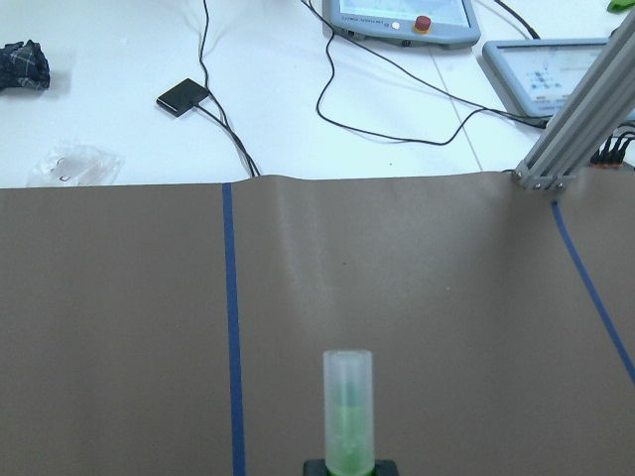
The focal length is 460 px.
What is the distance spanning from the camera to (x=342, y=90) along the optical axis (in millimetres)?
812

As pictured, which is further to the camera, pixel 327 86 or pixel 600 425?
pixel 327 86

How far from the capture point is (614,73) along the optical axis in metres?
0.438

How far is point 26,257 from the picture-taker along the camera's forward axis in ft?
1.482

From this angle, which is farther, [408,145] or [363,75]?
[363,75]

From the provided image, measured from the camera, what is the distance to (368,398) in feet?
0.519

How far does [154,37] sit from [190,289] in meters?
0.574

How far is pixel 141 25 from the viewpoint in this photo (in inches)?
32.87

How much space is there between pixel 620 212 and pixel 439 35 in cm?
48.9

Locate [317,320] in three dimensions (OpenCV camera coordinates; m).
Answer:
(-0.001, 0.080, 0.456)

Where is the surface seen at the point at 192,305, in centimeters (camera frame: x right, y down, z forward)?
(-12.1, 6.4, 44.7)

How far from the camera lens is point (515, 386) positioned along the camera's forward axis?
1.463 feet

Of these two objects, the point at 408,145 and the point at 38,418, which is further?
the point at 408,145

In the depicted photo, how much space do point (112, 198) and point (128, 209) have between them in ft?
0.077

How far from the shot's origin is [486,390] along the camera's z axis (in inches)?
17.31

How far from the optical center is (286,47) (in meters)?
0.856

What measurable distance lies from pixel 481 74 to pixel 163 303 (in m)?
0.744

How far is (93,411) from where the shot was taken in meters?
0.386

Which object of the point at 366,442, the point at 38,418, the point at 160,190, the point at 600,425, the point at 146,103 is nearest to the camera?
the point at 366,442

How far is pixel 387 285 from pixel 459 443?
164 mm

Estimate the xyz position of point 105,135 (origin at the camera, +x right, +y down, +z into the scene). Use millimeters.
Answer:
(-315, -156, 685)

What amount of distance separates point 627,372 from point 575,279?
10.9cm

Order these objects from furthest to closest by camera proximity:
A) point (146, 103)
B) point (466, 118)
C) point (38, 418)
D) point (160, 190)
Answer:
point (466, 118) > point (146, 103) > point (160, 190) > point (38, 418)
